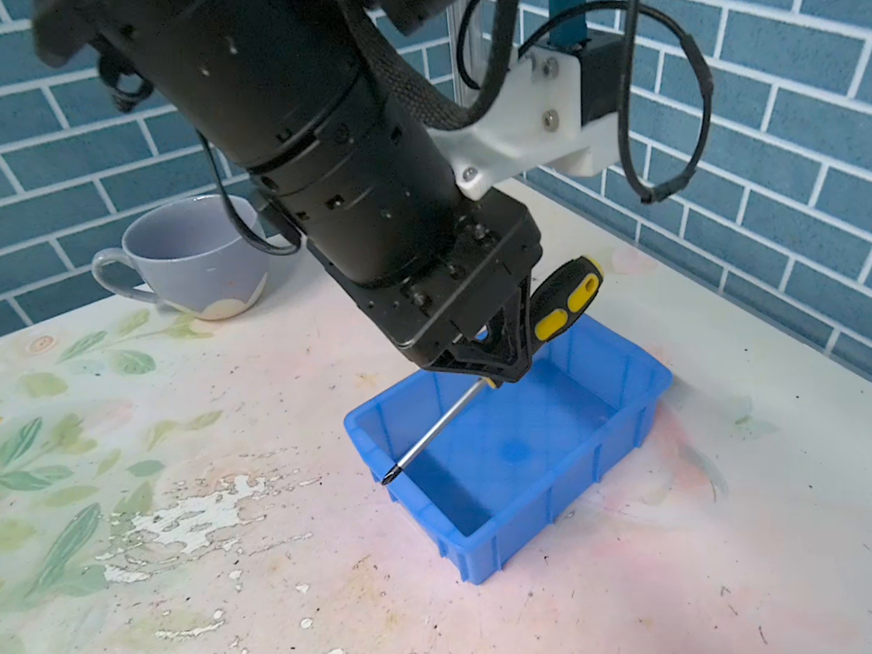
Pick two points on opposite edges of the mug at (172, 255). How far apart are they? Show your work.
True size ≈ 12.5 cm
Opposite edges: (141, 216), (222, 318)
Size in pixels = √((222 - 141)² + (318 - 216)²) = 130 px
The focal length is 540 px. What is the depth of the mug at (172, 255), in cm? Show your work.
Depth = focal length × true size / size in pixels = 540 × 12.5 / 130 = 51.9 cm
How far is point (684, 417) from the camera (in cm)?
44.3
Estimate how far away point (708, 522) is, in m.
0.378
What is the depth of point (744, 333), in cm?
51.4
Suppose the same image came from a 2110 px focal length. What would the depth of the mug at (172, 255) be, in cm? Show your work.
Depth = focal length × true size / size in pixels = 2110 × 12.5 / 130 = 202.9 cm
